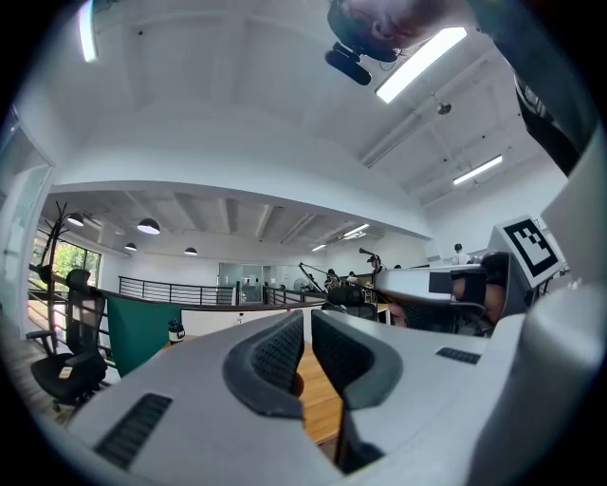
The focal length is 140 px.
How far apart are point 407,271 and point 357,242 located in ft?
18.31

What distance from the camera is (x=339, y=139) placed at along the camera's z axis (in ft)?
7.09

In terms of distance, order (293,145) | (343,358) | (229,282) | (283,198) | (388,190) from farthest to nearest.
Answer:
(229,282) > (388,190) > (293,145) > (283,198) > (343,358)

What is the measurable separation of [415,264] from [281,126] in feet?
15.86

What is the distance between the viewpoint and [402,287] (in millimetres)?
112

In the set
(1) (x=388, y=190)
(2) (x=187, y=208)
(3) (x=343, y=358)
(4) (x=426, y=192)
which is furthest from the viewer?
(2) (x=187, y=208)

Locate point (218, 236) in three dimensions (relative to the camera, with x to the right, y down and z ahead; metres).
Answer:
(-3.410, -0.216, 5.190)

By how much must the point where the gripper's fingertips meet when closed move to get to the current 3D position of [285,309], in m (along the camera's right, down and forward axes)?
(-0.176, 0.534, 1.056)

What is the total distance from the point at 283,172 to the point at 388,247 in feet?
14.41

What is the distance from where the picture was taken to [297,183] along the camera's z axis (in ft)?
5.48

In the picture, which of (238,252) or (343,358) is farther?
(238,252)

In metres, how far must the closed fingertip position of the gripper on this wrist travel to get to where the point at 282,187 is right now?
1.63

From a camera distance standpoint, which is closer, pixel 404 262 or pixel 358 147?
pixel 358 147

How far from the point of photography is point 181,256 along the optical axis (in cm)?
456.5

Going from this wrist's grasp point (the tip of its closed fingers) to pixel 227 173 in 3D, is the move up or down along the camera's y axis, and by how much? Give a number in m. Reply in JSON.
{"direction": "up", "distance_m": 0.790}

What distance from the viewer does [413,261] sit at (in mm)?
3754

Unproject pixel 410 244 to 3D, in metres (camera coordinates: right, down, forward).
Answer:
(3.329, 0.069, 3.904)

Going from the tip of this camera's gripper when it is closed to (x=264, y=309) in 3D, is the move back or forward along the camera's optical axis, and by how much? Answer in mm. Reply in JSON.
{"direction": "forward", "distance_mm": 994}

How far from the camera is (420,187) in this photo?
3022 mm

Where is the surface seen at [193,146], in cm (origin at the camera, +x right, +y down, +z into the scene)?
(-130.0, -111.9, 122.9)

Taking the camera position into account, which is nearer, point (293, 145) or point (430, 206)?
point (293, 145)

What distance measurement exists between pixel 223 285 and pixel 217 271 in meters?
0.57

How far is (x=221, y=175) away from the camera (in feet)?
4.26

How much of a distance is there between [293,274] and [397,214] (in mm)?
4166

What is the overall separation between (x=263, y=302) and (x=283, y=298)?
1.88 metres

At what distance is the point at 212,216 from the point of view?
424.4cm

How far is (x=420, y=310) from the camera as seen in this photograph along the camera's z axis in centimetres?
10.5
